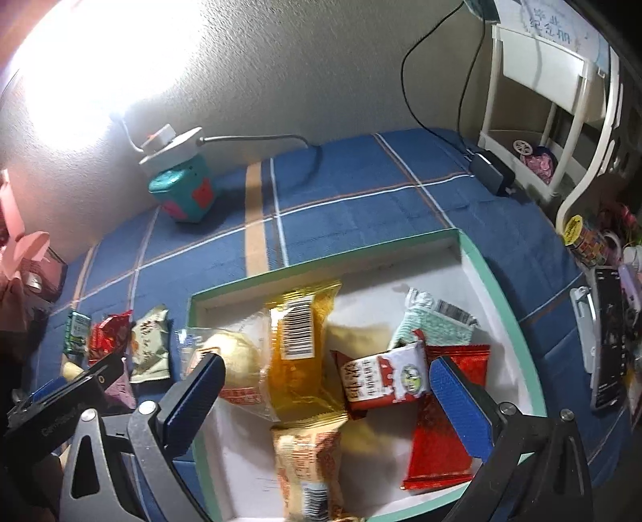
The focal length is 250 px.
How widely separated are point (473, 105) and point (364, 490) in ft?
2.129

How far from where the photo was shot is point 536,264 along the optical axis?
0.224 metres

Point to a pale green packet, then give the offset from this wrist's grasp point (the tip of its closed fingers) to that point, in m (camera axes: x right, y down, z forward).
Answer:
[433, 321], offset (0.086, -0.005, 0.054)

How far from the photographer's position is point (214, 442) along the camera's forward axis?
176mm

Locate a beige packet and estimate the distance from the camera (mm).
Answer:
(309, 470), 128 mm

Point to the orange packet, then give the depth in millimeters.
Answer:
(301, 353), 168 millimeters

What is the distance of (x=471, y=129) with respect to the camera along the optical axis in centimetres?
40.2

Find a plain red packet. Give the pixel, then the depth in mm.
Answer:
[437,450], 140 mm

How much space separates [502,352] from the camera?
0.182 m

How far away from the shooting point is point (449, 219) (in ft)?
0.895

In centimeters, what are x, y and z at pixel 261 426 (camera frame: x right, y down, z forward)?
(-5.5, 12.5, 18.4)

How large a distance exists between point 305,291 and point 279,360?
66 mm

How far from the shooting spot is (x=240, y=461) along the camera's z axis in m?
0.168

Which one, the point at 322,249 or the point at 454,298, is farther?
the point at 322,249

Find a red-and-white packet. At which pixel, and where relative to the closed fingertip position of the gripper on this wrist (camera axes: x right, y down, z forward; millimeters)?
(381,378), offset (39, 30, 32)

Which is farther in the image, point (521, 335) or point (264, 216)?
point (264, 216)

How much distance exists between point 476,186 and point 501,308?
0.215 meters

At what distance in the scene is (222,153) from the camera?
36.5 cm

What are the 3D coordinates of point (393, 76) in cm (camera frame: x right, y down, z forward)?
(11.8, -35.6, 30.1)

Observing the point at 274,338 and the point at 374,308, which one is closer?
the point at 274,338

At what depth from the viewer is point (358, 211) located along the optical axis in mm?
294

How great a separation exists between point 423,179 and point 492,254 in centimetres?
14.9
